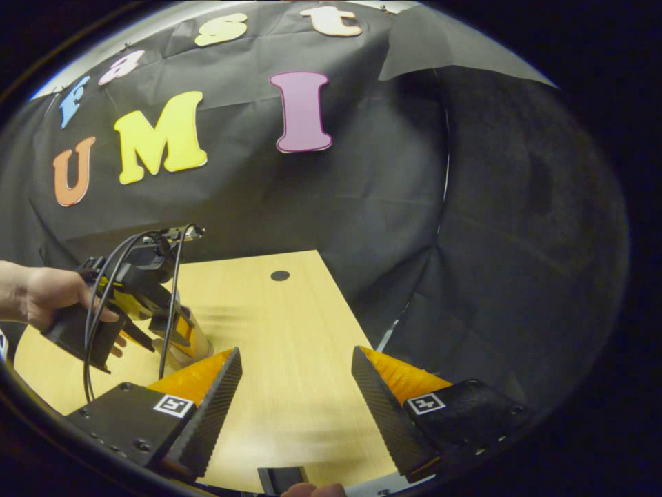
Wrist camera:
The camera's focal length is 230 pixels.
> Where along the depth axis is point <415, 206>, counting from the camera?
Close to 74.2 centimeters.
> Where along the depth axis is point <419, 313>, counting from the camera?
Close to 88.3 centimeters.
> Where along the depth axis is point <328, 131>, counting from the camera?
Close to 56.7 centimeters.
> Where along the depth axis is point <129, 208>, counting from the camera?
Close to 48.9 centimeters.
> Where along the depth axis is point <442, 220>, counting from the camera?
Close to 75.3 centimeters.
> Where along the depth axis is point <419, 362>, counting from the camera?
Close to 86.1 centimeters.
